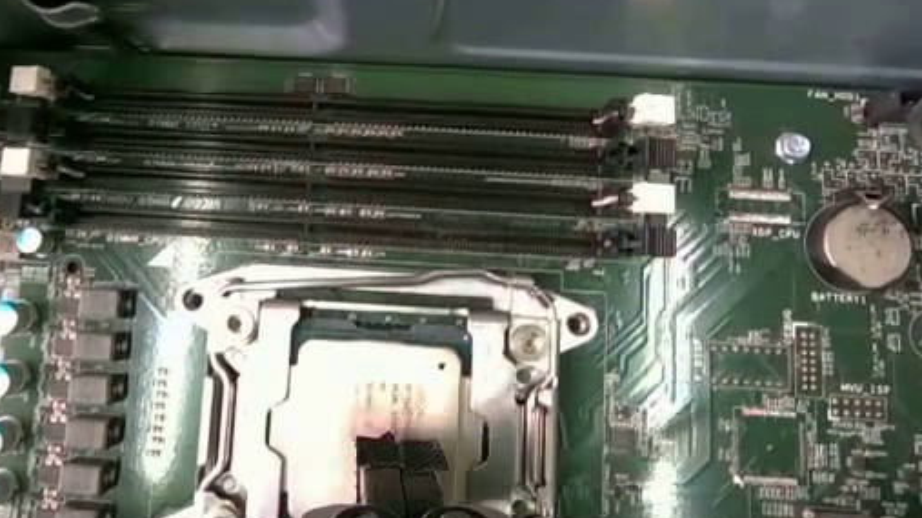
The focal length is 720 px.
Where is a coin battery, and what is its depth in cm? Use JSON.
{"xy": [851, 240], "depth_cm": 16.8}
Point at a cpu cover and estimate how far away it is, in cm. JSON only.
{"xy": [262, 422], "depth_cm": 16.7}
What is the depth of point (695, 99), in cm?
18.1
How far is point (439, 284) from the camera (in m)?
0.174
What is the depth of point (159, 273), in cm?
18.0
